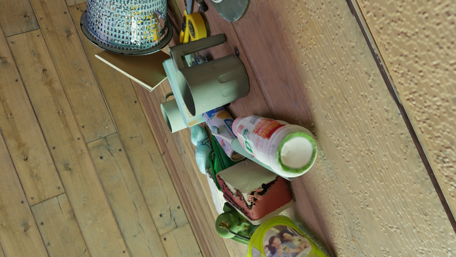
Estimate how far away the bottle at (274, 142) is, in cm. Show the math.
Edge pixels: (238, 117), (311, 168)
Actual size across the view ≈ 13.5 cm
Size in pixels = sqrt((311 - 238)^2 + (168 - 117)^2) = 89 px
Focal length ≈ 330 px
Distance = focal length * actual size / size in pixels = 330 * 13.5 / 89 = 50.1 cm
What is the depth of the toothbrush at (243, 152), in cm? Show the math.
Edge pixels: (214, 129), (286, 179)
Actual size across the view ≈ 15.4 cm
Size in pixels = sqrt((286 - 214)^2 + (179 - 129)^2) = 88 px
Distance = focal length * actual size / size in pixels = 330 * 15.4 / 88 = 57.8 cm
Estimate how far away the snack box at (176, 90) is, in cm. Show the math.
Edge pixels: (170, 58), (195, 124)
Actual size across the view ≈ 17.6 cm
Size in pixels = sqrt((195 - 170)^2 + (124 - 58)^2) = 71 px
Distance = focal length * actual size / size in pixels = 330 * 17.6 / 71 = 81.8 cm
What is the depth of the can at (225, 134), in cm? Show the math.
Edge pixels: (213, 109), (242, 160)
Actual size across the view ≈ 12.2 cm
Size in pixels = sqrt((242 - 213)^2 + (160 - 109)^2) = 59 px
Distance = focal length * actual size / size in pixels = 330 * 12.2 / 59 = 68.2 cm
